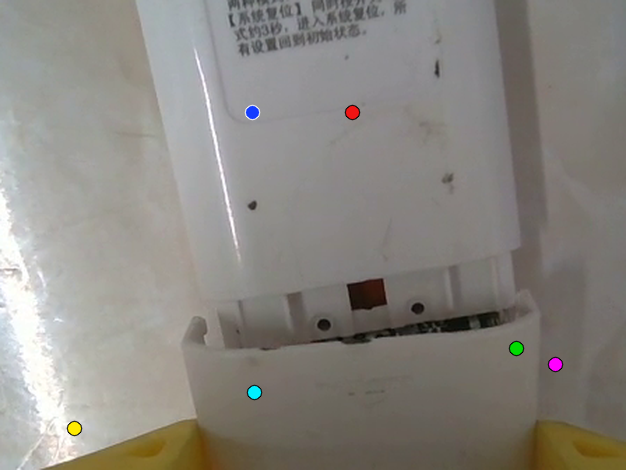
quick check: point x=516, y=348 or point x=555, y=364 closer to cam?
Point x=516, y=348
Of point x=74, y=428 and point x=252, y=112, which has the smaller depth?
Point x=252, y=112
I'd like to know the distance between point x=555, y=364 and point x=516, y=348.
About 32 mm
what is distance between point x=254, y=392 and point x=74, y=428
About 48 mm
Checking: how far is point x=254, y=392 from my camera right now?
About 84 mm
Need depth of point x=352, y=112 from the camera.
About 81 mm
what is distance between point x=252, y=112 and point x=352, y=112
About 15 mm
